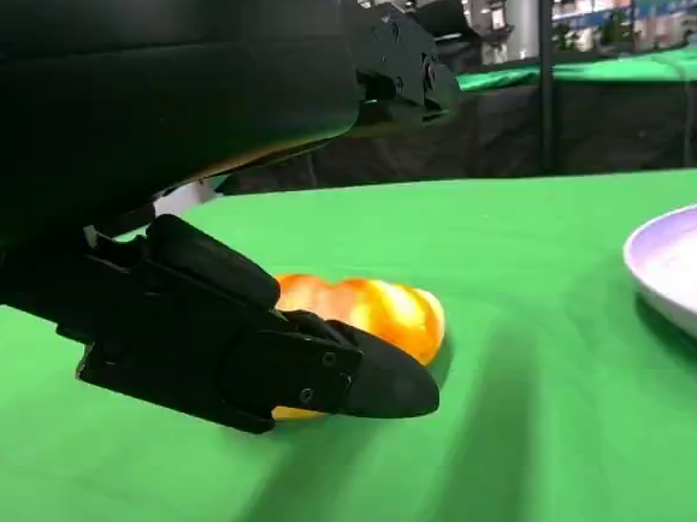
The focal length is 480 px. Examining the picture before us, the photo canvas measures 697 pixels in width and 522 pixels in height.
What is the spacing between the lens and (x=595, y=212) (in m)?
0.38

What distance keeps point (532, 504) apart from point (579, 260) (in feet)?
0.65

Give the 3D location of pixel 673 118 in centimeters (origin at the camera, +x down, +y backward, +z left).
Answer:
(-26.5, -83.9, -60.0)

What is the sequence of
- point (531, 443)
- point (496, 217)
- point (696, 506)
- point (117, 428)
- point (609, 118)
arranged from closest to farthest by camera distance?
point (696, 506) → point (531, 443) → point (117, 428) → point (496, 217) → point (609, 118)

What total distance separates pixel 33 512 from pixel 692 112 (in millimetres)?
1047

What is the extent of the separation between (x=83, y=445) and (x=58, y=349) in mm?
123

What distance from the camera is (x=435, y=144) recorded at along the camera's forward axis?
1.02m

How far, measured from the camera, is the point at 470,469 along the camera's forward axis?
15.2cm

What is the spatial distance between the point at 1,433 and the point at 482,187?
46.7 cm

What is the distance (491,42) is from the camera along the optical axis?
5.322ft

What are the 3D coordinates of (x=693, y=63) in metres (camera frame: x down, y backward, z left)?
(-0.355, -0.805, -0.615)

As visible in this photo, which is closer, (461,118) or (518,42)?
(461,118)

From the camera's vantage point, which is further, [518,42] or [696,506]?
[518,42]

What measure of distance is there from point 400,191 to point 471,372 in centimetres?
39.9

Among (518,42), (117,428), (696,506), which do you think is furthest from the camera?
(518,42)

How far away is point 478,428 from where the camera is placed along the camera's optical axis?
0.17m

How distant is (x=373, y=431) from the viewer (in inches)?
7.03

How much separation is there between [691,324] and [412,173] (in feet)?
3.00

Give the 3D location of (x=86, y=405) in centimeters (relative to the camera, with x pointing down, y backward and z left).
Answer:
(7.0, -23.1, 12.5)

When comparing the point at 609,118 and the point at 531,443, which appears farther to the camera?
the point at 609,118

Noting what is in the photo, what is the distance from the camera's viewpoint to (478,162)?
3.287 ft

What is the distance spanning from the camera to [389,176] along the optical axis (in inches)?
42.83

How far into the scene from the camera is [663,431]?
152 mm
